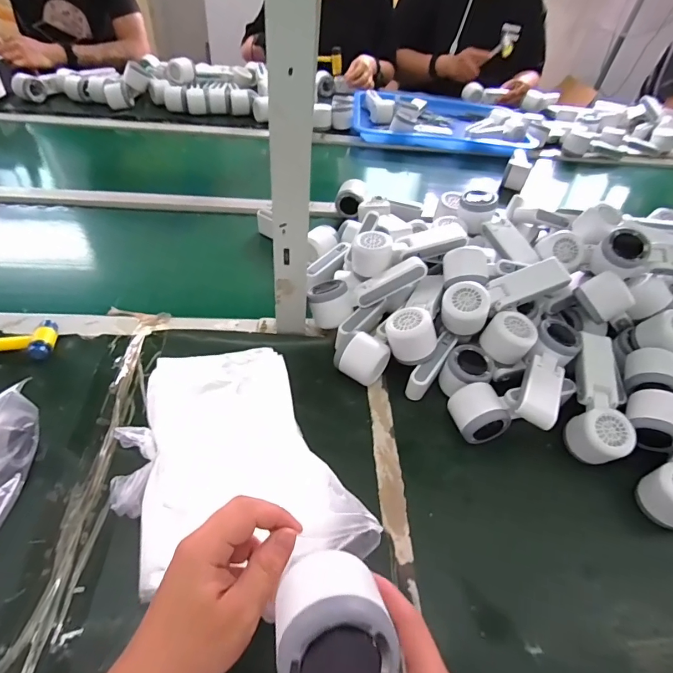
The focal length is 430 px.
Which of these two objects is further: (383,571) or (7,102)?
(7,102)

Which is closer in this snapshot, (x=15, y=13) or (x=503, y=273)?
(x=503, y=273)

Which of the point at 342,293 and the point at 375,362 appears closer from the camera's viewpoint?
the point at 375,362

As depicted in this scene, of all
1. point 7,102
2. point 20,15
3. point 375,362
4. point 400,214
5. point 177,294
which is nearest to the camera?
point 375,362

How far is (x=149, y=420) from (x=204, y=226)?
148.4 centimetres

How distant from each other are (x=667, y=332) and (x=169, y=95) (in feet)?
3.865

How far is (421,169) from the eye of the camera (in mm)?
1140

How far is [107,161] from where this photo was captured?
1.614 metres

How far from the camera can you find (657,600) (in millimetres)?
430

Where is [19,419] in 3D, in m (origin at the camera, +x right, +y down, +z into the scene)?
(-0.325, 0.085, 0.438)

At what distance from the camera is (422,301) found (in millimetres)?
573

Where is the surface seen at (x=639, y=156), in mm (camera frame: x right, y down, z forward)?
(838, -497, 1185)

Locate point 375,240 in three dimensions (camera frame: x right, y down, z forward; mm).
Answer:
(55, -136, 604)

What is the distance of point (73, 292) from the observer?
2029 millimetres

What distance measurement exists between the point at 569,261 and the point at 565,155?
70.7 centimetres

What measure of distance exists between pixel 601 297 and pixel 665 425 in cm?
17.9

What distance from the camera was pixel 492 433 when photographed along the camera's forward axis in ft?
1.658

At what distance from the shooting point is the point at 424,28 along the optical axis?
152.1 centimetres

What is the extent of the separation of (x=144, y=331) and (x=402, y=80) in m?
1.436

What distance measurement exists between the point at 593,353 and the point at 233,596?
1.652 ft

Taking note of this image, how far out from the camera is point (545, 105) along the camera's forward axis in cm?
137.6

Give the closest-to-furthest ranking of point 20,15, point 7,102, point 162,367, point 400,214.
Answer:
point 162,367 → point 400,214 → point 7,102 → point 20,15

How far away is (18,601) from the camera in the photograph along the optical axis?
374mm
